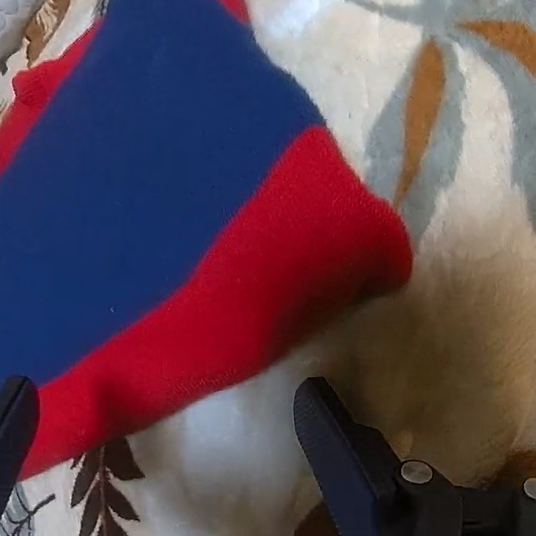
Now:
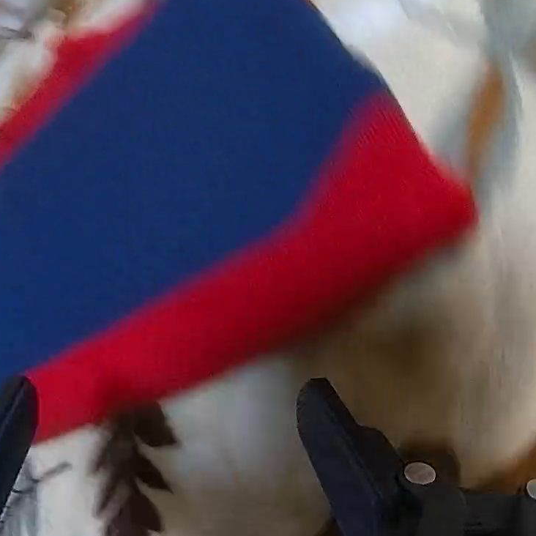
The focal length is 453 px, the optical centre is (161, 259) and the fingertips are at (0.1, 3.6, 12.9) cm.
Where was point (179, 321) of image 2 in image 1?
[152, 345]
